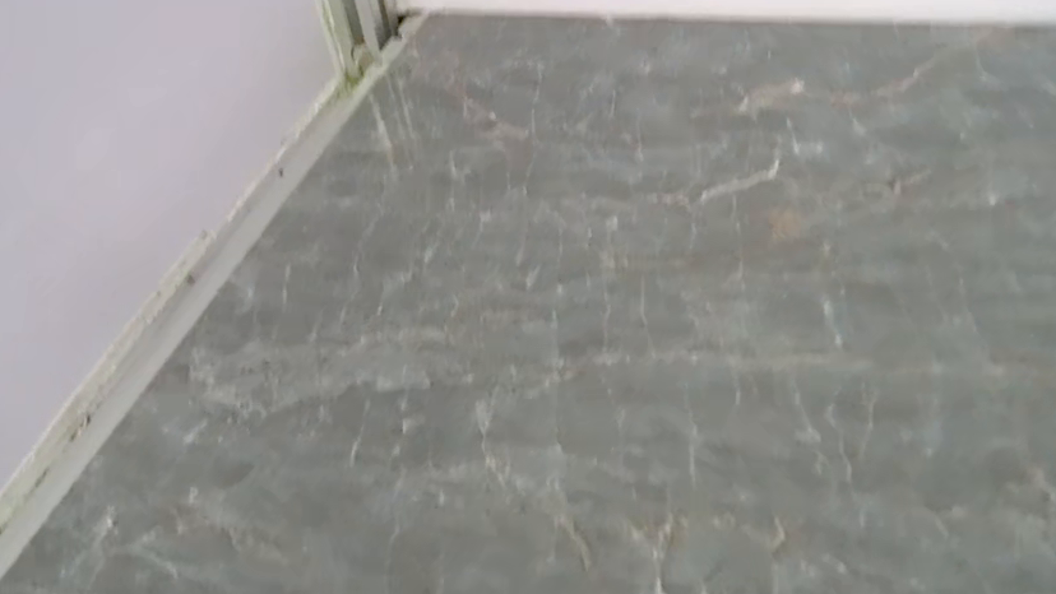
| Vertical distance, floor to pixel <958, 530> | 0.0 inches. |
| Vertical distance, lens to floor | 8.7 inches. |
